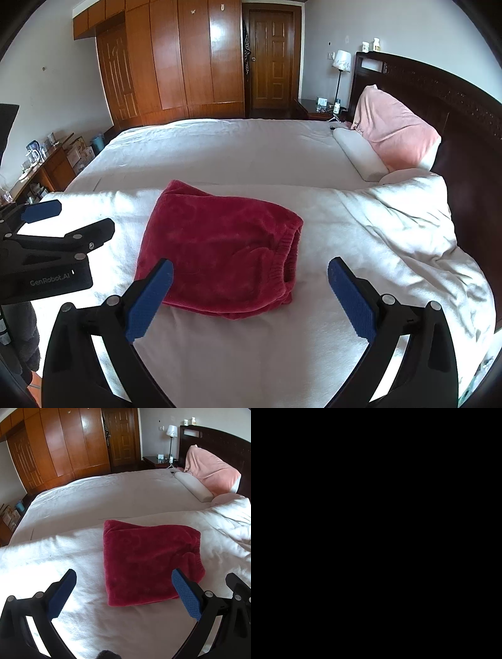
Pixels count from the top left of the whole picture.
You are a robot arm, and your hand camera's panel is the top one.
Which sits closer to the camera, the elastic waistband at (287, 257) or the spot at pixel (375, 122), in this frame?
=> Pretty sure it's the elastic waistband at (287, 257).
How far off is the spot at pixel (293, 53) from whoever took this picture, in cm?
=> Somewhere near 231.9 centimeters.
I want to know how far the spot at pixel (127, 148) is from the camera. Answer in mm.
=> It's 1107 millimeters away.
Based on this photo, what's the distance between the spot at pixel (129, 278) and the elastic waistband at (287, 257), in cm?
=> Best guess: 35.2 centimeters.
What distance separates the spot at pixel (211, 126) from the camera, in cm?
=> The camera is 127.1 centimeters from the spot at pixel (211, 126).
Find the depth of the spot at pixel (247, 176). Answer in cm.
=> About 83.4 centimeters.
